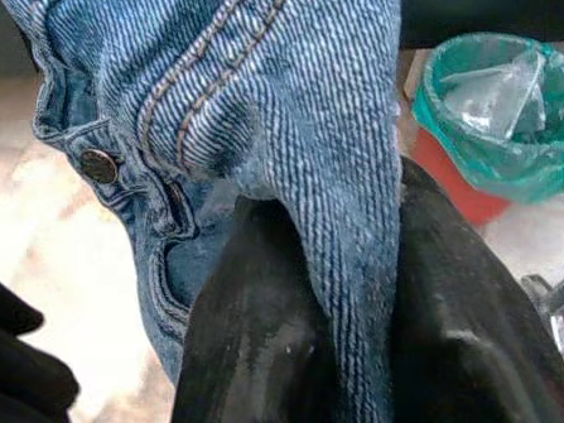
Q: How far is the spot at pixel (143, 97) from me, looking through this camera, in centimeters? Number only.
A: 7.3
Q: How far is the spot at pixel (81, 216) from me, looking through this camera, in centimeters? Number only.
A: 86.3
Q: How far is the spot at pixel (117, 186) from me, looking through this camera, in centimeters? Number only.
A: 14.1
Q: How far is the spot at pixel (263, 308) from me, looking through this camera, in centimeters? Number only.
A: 5.6
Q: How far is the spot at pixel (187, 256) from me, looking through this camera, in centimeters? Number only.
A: 13.2
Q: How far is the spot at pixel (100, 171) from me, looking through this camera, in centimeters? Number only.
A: 14.3
